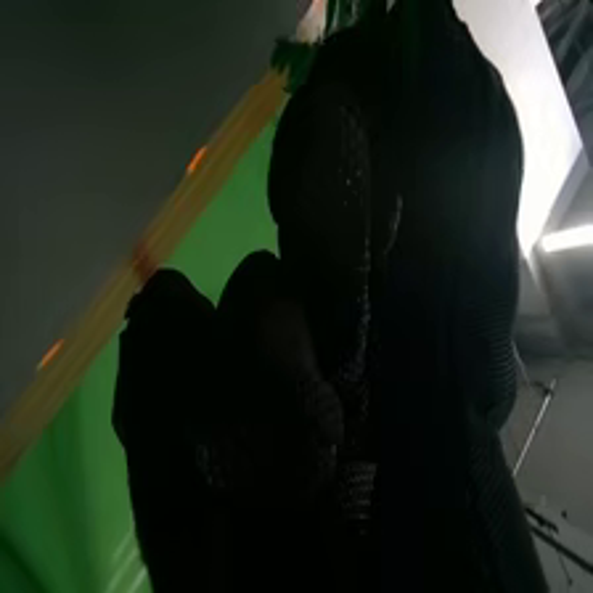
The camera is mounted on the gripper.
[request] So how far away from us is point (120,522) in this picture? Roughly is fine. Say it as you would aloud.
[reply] one hundred twenty-one centimetres
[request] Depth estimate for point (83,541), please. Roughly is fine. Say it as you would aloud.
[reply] one hundred eighteen centimetres
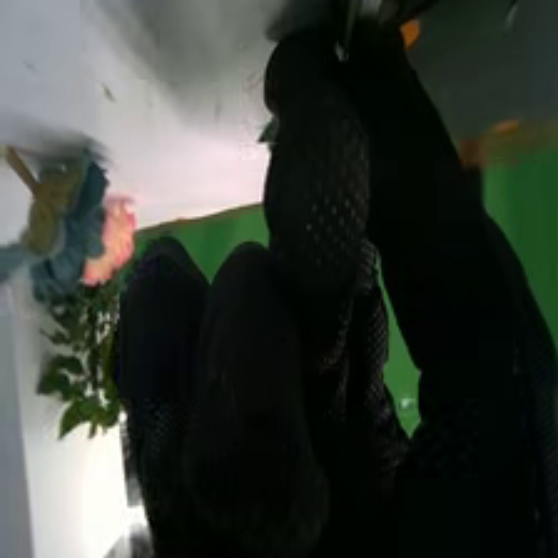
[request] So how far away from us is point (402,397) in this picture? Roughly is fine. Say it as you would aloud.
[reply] one hundred twenty-three centimetres
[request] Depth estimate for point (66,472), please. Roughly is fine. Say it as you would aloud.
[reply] two hundred eighty-eight centimetres
